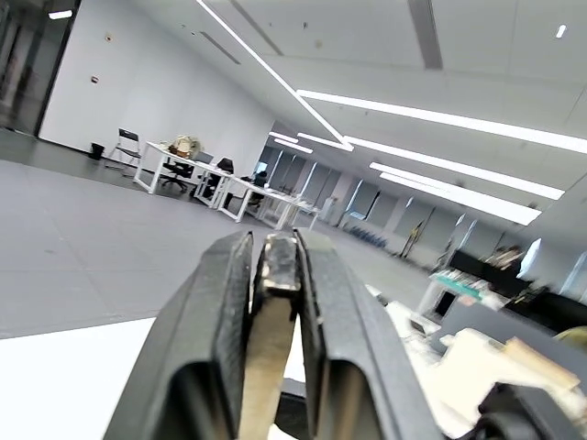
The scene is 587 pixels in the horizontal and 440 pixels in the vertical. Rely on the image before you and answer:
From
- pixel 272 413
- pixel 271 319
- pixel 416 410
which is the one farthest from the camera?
pixel 272 413

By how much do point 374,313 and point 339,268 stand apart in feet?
0.047

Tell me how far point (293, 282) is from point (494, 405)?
0.831ft

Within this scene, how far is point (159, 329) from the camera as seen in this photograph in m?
0.062

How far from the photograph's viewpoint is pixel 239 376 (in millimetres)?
72

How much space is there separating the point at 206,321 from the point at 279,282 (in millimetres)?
21

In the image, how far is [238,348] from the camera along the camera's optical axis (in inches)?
2.67

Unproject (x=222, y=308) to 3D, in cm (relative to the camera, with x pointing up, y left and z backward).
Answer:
(-1.8, 1.5, -6.3)

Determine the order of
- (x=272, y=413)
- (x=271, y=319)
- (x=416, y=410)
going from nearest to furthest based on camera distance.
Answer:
(x=416, y=410) → (x=271, y=319) → (x=272, y=413)

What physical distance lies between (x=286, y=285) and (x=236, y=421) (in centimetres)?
3.4

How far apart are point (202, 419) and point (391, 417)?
0.126 feet

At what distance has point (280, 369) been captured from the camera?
0.090m

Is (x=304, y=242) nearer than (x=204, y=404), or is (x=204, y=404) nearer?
(x=204, y=404)

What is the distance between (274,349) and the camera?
83 mm

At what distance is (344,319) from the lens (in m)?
0.062

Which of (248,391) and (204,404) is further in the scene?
(248,391)

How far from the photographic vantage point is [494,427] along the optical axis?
20.3 centimetres

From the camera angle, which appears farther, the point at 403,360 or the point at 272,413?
the point at 272,413

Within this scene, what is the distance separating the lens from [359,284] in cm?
7.1

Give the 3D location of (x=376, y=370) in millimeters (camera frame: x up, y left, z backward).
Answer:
(-29, -18, -57)

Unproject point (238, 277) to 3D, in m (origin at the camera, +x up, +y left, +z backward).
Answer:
(-0.013, 0.013, -0.075)

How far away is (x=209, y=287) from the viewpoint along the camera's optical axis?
0.067m

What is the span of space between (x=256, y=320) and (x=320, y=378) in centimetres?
2.3
